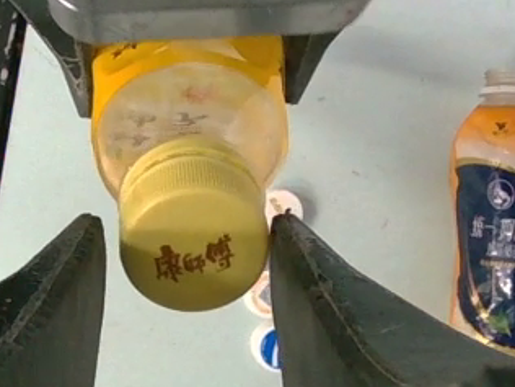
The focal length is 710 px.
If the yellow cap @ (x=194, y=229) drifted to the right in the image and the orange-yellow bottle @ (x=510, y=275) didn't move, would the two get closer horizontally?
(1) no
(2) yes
(2) yes
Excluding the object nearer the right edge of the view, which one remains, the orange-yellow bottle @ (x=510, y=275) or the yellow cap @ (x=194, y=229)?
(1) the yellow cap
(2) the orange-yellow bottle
(1) the yellow cap
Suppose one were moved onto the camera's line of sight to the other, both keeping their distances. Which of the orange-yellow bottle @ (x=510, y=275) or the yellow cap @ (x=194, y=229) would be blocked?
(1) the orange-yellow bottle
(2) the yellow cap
(1) the orange-yellow bottle
